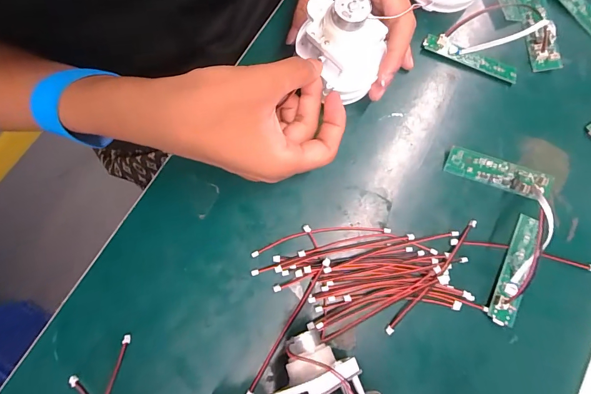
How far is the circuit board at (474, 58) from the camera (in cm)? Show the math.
Endpoints: (423, 40), (516, 77)
Physical size ~ 8.9 cm
Apparent size = sqrt((516 - 423)**2 + (77 - 40)**2) = 100 px
Focal length ~ 350 px
Depth = focal length * physical size / apparent size = 350 * 8.9 / 100 = 31.1 cm
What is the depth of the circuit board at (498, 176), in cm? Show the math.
Endpoints: (446, 156), (550, 189)
Physical size ~ 8.7 cm
Apparent size = sqrt((550 - 446)**2 + (189 - 156)**2) = 109 px
Depth = focal length * physical size / apparent size = 350 * 8.7 / 109 = 27.9 cm
